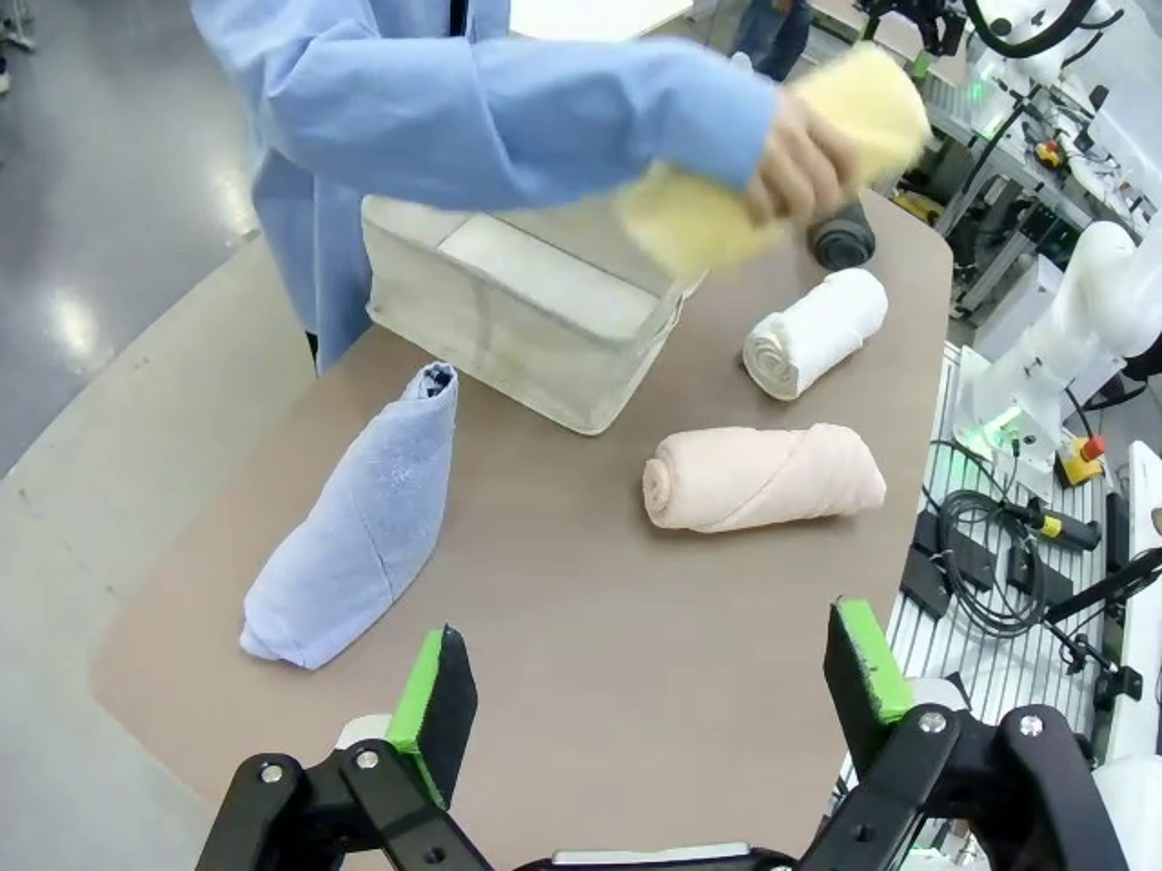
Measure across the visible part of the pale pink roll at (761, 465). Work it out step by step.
Real span ≈ 8.3 cm
Edges: (758, 431), (768, 523)
Span in the image = √((768 − 758)² + (523 − 431)²) = 93 px
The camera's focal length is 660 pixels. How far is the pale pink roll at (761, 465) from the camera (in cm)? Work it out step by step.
Depth = focal length × real span ÷ span in the image = 660 × 8.3 ÷ 93 = 58.9 cm
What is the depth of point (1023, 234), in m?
2.106
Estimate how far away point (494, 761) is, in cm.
45.8
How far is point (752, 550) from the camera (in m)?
0.596
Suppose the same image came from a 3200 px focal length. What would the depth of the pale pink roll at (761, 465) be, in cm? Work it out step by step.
Depth = focal length × real span ÷ span in the image = 3200 × 8.3 ÷ 93 = 285.6 cm
